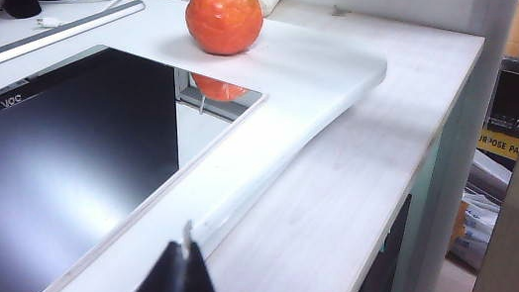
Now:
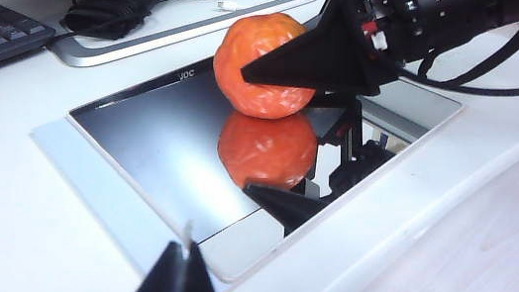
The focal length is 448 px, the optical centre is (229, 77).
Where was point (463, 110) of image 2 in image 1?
[264, 99]
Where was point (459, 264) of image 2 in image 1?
[270, 241]
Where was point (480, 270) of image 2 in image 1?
[289, 242]
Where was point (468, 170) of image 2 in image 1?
[268, 153]
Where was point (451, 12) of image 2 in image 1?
moved
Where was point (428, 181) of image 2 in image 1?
[232, 170]
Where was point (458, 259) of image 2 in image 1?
[269, 237]
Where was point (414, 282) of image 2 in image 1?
[231, 268]
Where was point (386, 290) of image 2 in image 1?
hidden
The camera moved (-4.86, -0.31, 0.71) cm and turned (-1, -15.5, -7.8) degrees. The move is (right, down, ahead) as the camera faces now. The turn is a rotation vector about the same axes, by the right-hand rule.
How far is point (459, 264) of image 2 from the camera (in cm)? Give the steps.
Same point in image 1: (270, 241)
Lens distortion: small
Without the rotation = (270, 241) rotated by (1, 15.5, 7.8) degrees = (373, 254)
Parallax in x = 373 - 459 = -86 px
Pixels from centre = 373 - 229 = 144 px
Depth = (focal length * move right - pixels from centre * move ahead) / parallax = (448 * (-4.86) - 144 * 0.71) / (-86) = (-2177.28 - 102.24) / (-86) = -2279.52 / (-86) = 26.5 cm
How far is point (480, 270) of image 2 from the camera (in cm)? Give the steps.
Same point in image 1: (289, 242)
Lens distortion: small
Without the rotation = (289, 242) rotated by (1, 15.5, 7.8) degrees = (394, 260)
Parallax in x = 394 - 480 = -86 px
Pixels from centre = 394 - 229 = 165 px
Depth = (focal length * move right - pixels from centre * move ahead) / parallax = (448 * (-4.86) - 165 * 0.71) / (-86) = (-2177.28 - 117.15) / (-86) = -2294.43 / (-86) = 26.7 cm
